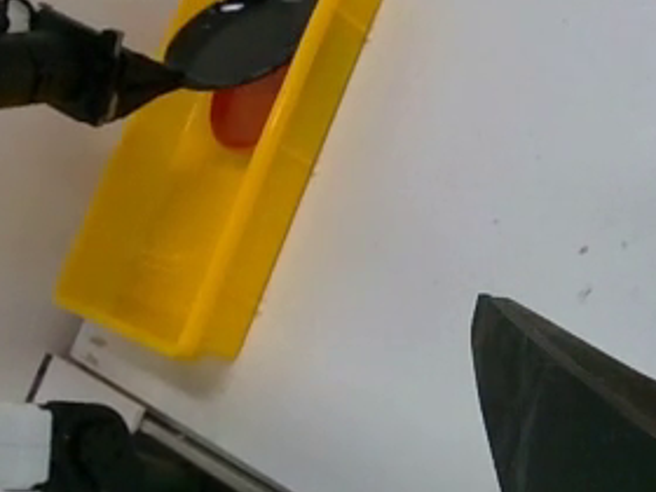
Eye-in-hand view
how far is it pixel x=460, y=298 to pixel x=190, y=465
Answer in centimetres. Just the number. 26.1
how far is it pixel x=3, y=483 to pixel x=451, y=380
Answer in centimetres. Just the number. 29.2
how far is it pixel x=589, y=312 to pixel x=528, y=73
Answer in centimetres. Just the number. 18.3
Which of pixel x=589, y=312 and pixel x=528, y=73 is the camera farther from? pixel x=528, y=73
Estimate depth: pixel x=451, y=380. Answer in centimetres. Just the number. 58.3
